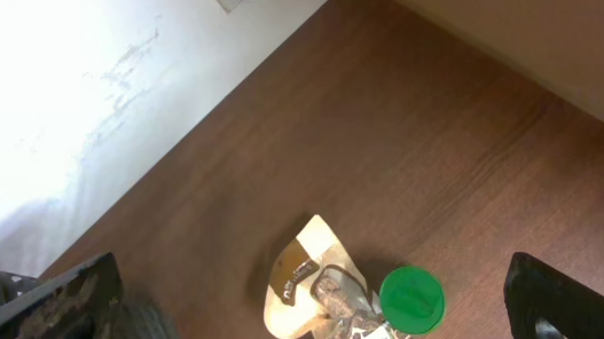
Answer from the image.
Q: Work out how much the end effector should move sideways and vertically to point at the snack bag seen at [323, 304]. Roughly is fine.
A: 0 in to the right / 12 in down
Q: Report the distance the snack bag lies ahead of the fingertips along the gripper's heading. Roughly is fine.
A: 10 in
